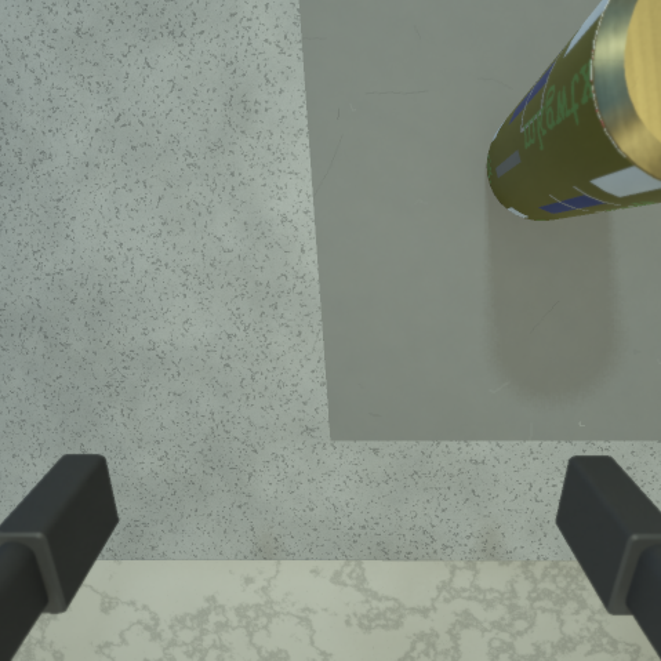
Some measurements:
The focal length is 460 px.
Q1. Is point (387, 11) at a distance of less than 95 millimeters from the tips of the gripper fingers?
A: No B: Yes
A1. A: No

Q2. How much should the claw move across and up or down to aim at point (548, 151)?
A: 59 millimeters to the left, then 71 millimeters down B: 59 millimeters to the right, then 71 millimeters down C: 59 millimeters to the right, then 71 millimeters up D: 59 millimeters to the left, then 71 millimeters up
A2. C: 59 millimeters to the right, then 71 millimeters up

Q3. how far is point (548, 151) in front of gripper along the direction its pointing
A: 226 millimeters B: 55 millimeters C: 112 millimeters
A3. B: 55 millimeters

